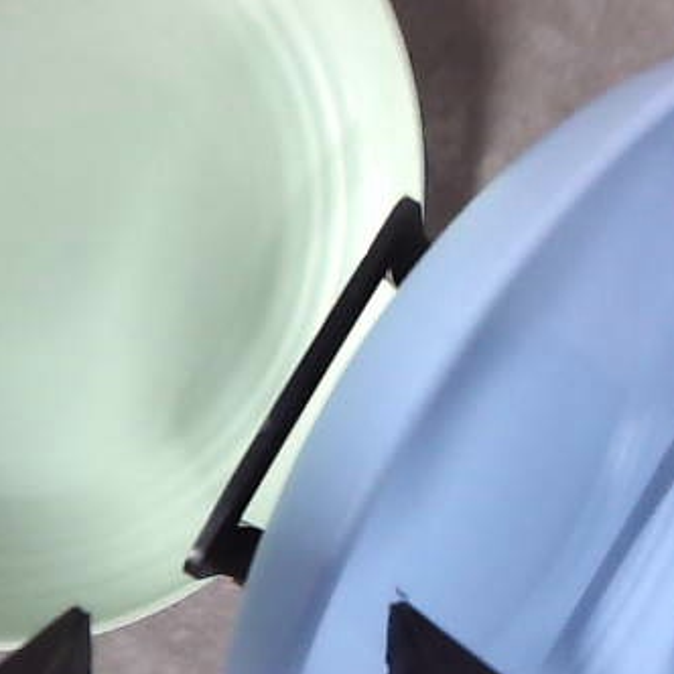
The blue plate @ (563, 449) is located four inches from the end effector's fingertips.
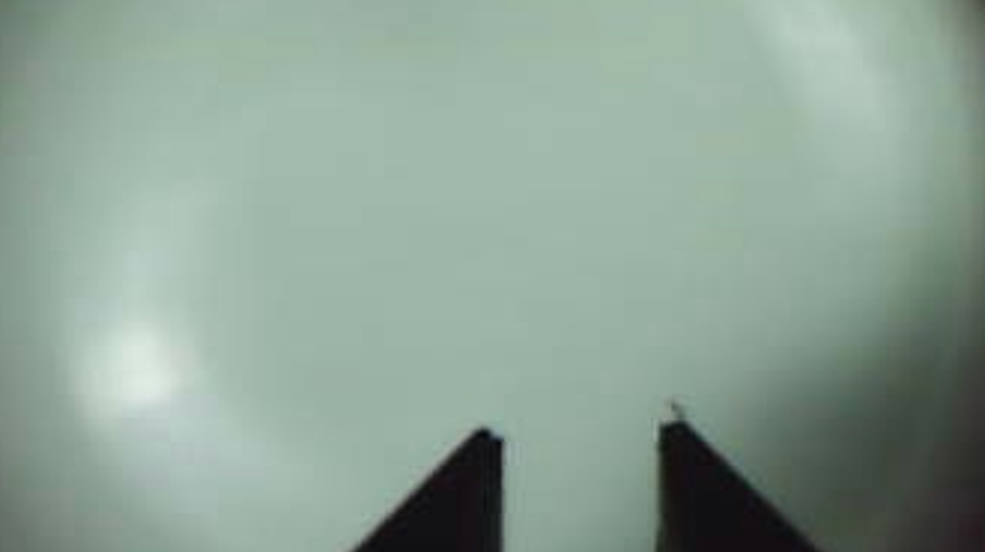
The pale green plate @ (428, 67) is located seven inches from the end effector's fingertips.
